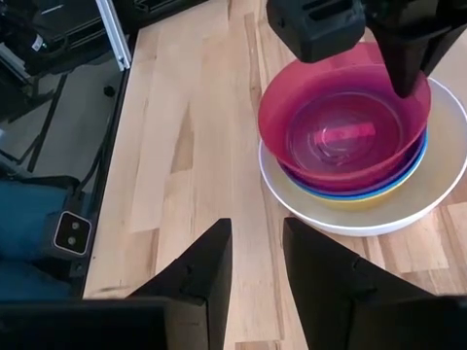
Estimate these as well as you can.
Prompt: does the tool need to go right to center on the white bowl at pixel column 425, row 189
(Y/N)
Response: Y.

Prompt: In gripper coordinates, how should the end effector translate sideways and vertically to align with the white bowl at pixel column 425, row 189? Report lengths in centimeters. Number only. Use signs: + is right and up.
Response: (12.4, -2.9)

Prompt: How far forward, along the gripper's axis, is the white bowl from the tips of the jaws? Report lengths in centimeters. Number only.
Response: 10.6

